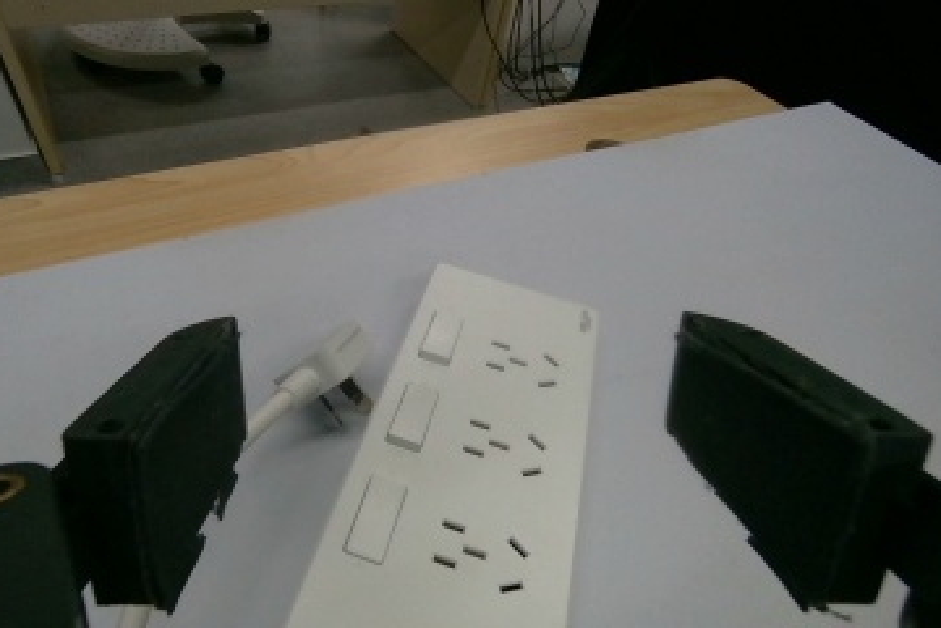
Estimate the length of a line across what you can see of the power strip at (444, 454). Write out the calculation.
Real span ≈ 8.6 cm
Opposite edges: (361, 445), (582, 470)
Span in pixels = sqrt((582 - 361)^2 + (470 - 445)^2) = 222 px
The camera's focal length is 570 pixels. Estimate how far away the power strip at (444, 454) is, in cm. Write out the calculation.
Distance = focal length * real span / span in pixels = 570 * 8.6 / 222 = 22.1 cm
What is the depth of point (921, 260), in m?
0.382
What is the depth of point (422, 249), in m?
0.332
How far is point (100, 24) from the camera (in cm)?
155.1
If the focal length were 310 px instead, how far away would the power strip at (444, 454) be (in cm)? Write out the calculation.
Distance = focal length * real span / span in pixels = 310 * 8.6 / 222 = 12.0 cm
